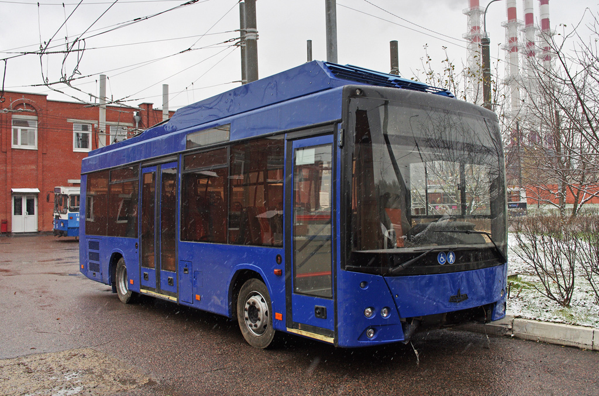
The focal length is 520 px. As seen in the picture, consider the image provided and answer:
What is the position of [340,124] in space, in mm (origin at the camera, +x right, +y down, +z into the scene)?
(411, -742, 5227)

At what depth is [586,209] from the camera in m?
12.3

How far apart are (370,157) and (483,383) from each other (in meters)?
2.44

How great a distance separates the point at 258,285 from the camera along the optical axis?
632 centimetres

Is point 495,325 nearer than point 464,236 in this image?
No

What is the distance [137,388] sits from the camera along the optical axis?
509 cm

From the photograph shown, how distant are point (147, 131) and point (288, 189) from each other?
15.0 feet

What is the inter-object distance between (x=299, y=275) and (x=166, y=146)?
158 inches

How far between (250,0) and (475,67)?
706cm

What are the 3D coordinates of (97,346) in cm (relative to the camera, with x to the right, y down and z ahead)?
(-259, 191, 664)

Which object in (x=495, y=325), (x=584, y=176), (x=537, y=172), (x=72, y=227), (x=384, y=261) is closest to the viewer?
(x=384, y=261)

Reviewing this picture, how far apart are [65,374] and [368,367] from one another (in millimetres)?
3249

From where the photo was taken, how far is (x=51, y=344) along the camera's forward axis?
6.76 meters

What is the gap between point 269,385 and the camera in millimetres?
5102

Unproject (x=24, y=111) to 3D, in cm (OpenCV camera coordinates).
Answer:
(-1789, -566, 3369)

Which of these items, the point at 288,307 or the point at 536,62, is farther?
the point at 536,62

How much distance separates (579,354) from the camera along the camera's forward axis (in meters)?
5.84

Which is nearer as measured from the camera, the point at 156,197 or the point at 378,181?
the point at 378,181

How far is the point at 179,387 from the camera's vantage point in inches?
200

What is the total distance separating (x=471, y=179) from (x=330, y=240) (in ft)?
6.03

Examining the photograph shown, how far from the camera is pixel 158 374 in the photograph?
5500 millimetres

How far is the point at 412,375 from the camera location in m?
5.28

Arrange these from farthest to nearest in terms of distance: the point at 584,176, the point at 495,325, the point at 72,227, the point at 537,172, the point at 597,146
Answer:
1. the point at 72,227
2. the point at 537,172
3. the point at 584,176
4. the point at 597,146
5. the point at 495,325
